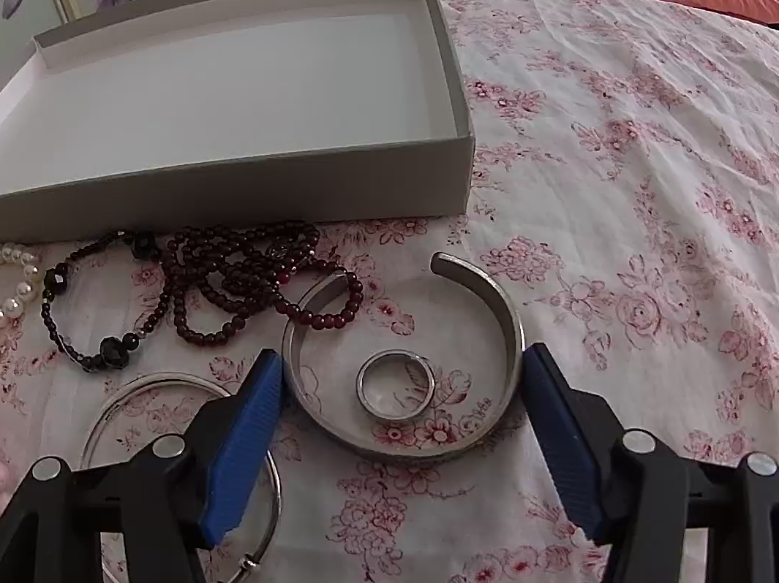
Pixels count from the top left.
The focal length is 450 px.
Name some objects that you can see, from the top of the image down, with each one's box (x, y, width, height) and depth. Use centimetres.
- dark red bead bracelet: [162, 221, 201, 125]; 13.9 cm
- black bead bracelet: [41, 231, 132, 141]; 11.8 cm

